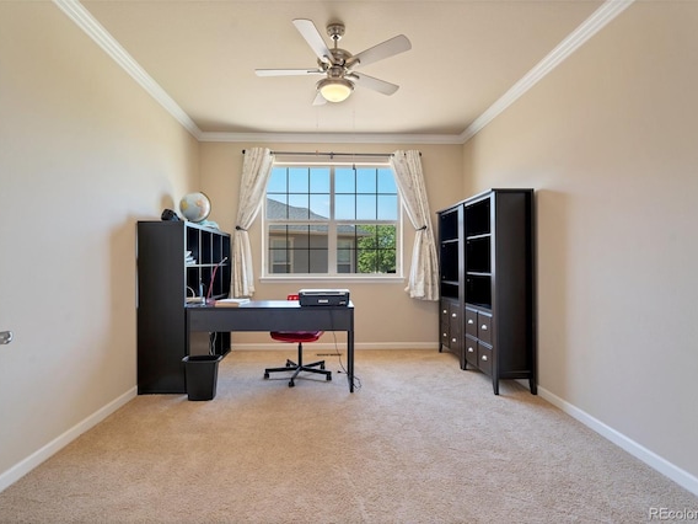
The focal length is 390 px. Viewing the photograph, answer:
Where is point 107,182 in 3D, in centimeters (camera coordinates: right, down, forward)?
(-173, -57, 277)

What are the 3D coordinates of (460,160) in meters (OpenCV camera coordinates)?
(1.41, -1.29, 5.07)

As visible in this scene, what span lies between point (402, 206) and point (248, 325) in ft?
8.84

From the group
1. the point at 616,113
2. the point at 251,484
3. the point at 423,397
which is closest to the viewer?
the point at 251,484

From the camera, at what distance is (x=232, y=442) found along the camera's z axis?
2.41 metres

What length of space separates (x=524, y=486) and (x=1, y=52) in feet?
10.9

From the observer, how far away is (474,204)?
12.8 feet

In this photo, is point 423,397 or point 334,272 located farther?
point 334,272

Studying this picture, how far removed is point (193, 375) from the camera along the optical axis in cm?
309

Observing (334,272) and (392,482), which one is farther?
(334,272)

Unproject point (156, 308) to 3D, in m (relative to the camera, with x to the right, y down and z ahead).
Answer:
(-1.61, 0.38, 3.24)

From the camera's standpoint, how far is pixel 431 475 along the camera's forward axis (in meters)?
2.07

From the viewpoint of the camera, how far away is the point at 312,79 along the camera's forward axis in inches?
132

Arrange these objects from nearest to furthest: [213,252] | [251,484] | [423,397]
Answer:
[251,484] → [423,397] → [213,252]

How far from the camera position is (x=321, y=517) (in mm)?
1720

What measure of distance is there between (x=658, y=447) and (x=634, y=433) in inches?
6.2

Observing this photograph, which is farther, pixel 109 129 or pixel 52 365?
pixel 109 129

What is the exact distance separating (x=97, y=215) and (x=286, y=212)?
2.59m

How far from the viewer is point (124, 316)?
3.02 meters

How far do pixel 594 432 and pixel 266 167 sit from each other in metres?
4.07

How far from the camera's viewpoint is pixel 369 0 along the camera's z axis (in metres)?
2.38

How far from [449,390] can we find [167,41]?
3488 millimetres

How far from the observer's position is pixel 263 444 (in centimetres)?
239
